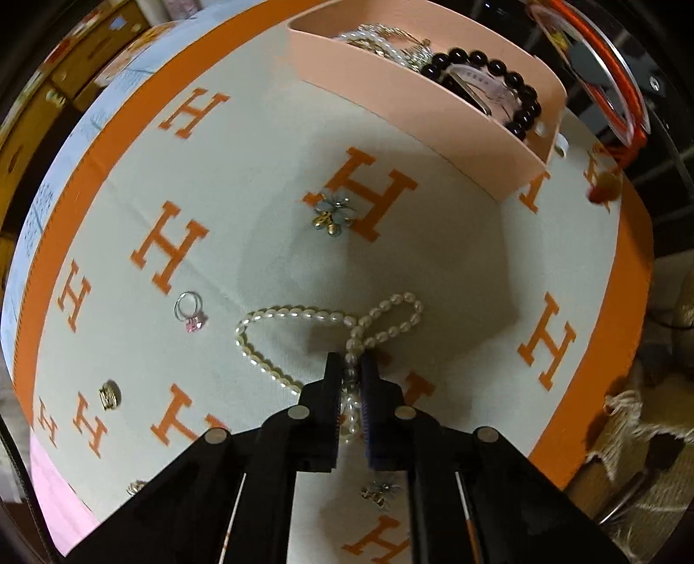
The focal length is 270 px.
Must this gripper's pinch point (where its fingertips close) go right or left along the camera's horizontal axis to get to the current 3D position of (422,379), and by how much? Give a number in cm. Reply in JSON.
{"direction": "right", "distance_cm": 4.2}

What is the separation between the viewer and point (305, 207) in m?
0.142

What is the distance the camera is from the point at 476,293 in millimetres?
140

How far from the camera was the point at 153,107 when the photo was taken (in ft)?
0.484

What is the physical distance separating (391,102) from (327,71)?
0.165 ft

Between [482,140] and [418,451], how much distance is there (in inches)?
5.85

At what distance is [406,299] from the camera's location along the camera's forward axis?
13.9 cm

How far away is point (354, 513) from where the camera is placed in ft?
0.426

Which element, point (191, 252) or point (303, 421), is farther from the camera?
point (191, 252)

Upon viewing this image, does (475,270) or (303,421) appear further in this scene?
(475,270)

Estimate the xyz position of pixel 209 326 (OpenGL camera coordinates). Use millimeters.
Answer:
(-77, -19, -137)

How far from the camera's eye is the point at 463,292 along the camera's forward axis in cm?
14.0

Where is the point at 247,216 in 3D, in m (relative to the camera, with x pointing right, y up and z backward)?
(-0.056, 0.044, -0.141)

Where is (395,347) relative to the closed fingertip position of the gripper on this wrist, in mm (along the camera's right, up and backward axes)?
(27, 6, -7)

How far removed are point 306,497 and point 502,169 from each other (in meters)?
0.230

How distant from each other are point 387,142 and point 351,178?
0.036 meters

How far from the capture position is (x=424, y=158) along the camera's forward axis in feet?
0.480

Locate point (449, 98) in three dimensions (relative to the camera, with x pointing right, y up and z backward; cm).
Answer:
(5.4, 10.1, -10.3)

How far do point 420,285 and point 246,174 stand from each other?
0.122m

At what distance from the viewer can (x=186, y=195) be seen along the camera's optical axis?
0.465ft

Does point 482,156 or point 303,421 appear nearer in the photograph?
point 303,421

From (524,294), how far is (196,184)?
0.221 m

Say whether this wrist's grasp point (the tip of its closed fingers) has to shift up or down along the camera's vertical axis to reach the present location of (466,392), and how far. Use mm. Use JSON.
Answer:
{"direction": "down", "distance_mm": 23}

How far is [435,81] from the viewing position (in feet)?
0.425

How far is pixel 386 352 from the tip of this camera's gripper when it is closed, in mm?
23
